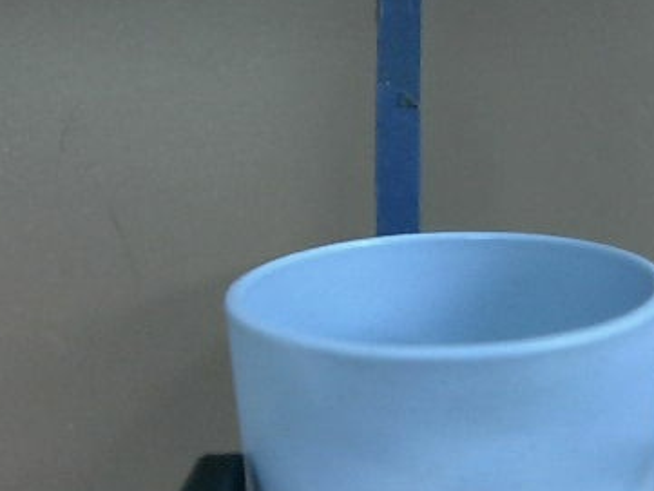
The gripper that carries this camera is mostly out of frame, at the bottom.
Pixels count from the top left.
Give the straight-line distance between the pale blue-white cup and the tool tip. Answer: Approximately 0.040m.
